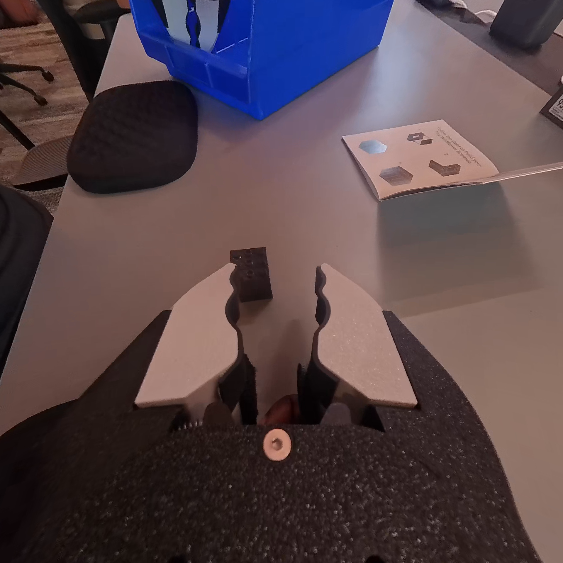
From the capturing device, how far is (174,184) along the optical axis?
0.24 metres

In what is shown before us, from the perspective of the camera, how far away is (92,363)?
0.16 m

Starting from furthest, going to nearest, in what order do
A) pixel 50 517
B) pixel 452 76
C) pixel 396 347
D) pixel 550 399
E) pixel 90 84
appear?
pixel 90 84 → pixel 452 76 → pixel 550 399 → pixel 396 347 → pixel 50 517

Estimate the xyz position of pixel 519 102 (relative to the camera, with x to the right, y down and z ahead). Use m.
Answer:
(0.285, -0.214, 0.282)

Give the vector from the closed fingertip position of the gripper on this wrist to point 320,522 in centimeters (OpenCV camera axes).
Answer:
(0.8, 4.9, -10.5)

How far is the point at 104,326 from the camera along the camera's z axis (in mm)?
169

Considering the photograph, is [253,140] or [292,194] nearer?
[292,194]

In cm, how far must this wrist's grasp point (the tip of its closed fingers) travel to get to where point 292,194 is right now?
11.0

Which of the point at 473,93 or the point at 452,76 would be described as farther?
the point at 452,76

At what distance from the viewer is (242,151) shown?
25.8 cm

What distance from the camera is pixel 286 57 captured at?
9.89 inches

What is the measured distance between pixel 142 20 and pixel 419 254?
429 millimetres

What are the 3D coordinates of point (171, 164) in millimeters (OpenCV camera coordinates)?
(-109, -116, 234)

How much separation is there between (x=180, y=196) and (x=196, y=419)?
216 mm

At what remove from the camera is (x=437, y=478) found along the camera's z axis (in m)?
0.05

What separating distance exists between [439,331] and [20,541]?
24.1cm

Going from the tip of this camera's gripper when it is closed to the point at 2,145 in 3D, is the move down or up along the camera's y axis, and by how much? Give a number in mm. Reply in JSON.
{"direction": "up", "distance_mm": 873}

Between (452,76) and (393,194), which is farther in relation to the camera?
(452,76)

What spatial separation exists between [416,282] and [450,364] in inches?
2.33

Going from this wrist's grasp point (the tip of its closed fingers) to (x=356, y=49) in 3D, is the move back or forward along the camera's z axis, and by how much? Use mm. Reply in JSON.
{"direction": "forward", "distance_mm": 186}

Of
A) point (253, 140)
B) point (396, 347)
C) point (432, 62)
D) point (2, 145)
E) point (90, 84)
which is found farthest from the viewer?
point (2, 145)

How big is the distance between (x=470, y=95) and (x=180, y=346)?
1.402 ft

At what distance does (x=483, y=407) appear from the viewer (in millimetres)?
138

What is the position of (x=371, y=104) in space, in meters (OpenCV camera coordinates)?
(0.111, -0.218, 0.292)

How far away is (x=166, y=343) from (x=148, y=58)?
1.666 ft

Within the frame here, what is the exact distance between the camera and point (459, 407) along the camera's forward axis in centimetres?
6.1

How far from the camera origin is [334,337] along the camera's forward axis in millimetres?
82
